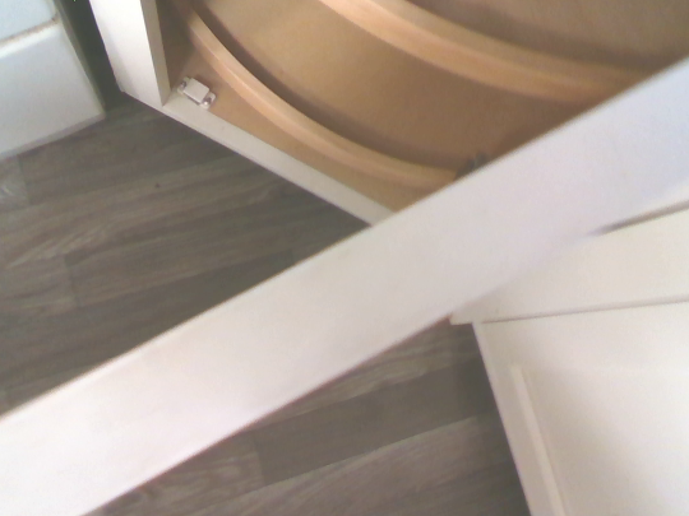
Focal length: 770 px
### what is distance of the point at (628,147) to the camera
a) 24.1 cm
b) 14.8 cm
b

### Please tell me the depth of the point at (653,463) as seen from the camera.
a) 118.6 cm
b) 18.5 cm
c) 63.8 cm
d) 34.4 cm
c

### Depth reading at the point at (338,421)?
a) 52.4 cm
b) 96.1 cm
b

